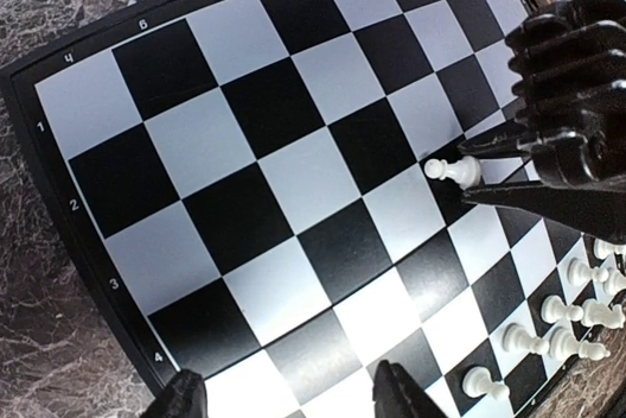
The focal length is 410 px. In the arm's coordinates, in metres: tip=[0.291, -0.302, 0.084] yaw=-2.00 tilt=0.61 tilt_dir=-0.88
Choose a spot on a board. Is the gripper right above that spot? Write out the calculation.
Board: pixel (229, 138)
Spot straight below the gripper: (247, 332)
Error right in the image: about -0.006 m
Error up in the image: about 0.073 m
Image right, in the arm's axes = (cos(yaw), sin(yaw)) = (cos(-2.00), sin(-2.00)) = (-0.416, -0.909)
Image up, in the arm's axes = (-sin(yaw), cos(yaw)) = (0.909, -0.416)
Move = error right * image right + error up * image up = -0.006 * (-0.416, -0.909) + 0.073 * (0.909, -0.416) = (0.069, -0.025) m
Goal = tip + move = (0.291, -0.302) + (0.069, -0.025) = (0.360, -0.327) m
Length of the move = sqrt(0.069^2 + (-0.025)^2) = 0.073 m
Lined up (within 0.02 m)? 0.073 >= 0.02, so no
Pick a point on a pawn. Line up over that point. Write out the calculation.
Pawn: pixel (477, 382)
Spot straight below the gripper: (247, 332)
Error right in the image: about 0.107 m
Error up in the image: about -0.040 m
Image right, in the arm's axes = (cos(yaw), sin(yaw)) = (cos(-2.00), sin(-2.00)) = (-0.416, -0.909)
Image up, in the arm's axes = (-sin(yaw), cos(yaw)) = (0.909, -0.416)
Move = error right * image right + error up * image up = 0.107 * (-0.416, -0.909) + (-0.040) * (0.909, -0.416) = (-0.081, -0.081) m
Goal = tip + move = (0.291, -0.302) + (-0.081, -0.081) = (0.210, -0.383) m
Length of the move = sqrt((-0.081)^2 + (-0.081)^2) = 0.115 m
Lined up before the move (within 0.02 m)? 0.115 >= 0.02, so no
